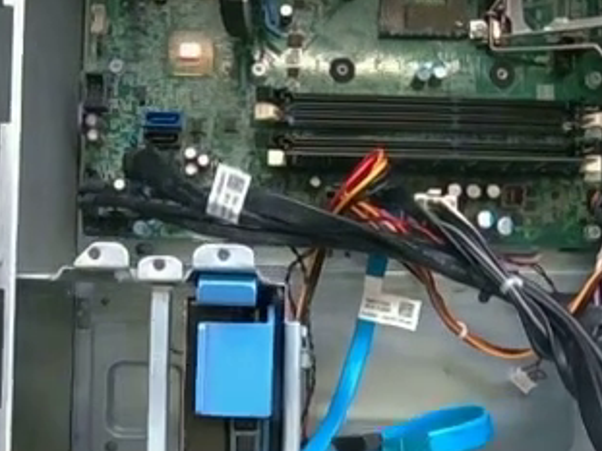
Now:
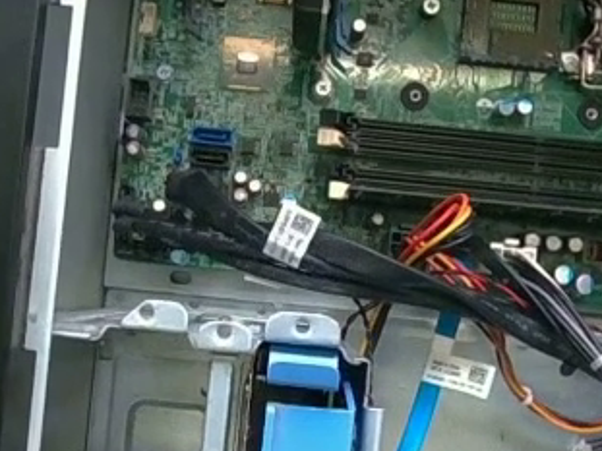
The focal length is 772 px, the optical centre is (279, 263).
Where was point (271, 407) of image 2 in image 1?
[203, 325]
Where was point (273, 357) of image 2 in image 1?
[202, 282]
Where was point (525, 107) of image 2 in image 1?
[441, 72]
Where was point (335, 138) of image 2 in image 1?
[271, 112]
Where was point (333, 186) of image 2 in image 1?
[272, 154]
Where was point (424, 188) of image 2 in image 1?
[353, 150]
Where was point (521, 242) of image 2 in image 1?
[443, 192]
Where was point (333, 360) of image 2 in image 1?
[252, 282]
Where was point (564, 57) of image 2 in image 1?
[473, 24]
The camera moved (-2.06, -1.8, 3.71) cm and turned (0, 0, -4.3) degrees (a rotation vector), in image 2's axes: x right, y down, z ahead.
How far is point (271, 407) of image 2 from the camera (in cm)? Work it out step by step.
In image 1: (203, 325)
Lens distortion: small
Without the rotation = (203, 325) rotated by (0, 0, 4.3) degrees = (199, 319)
Parallax in y = 319 - 407 = -88 px
Pixels from centre = 319 - 263 = 56 px
Depth = (focal length * move down - pixels from centre * move ahead) / parallax = (772 * (-1.8) - 56 * 3.71) / (-88) = (-1389.6 - 207.76) / (-88) = -1597.36 / (-88) = 18.2 cm
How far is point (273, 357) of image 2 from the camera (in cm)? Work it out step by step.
In image 1: (202, 282)
Lens distortion: small
Without the rotation = (202, 282) rotated by (0, 0, 4.3) degrees = (201, 276)
Parallax in y = 276 - 357 = -81 px
Pixels from centre = 276 - 263 = 13 px
Depth = (focal length * move down - pixels from centre * move ahead) / parallax = (772 * (-1.8) - 13 * 3.71) / (-81) = (-1389.6 - 48.23) / (-81) = -1437.83 / (-81) = 17.8 cm
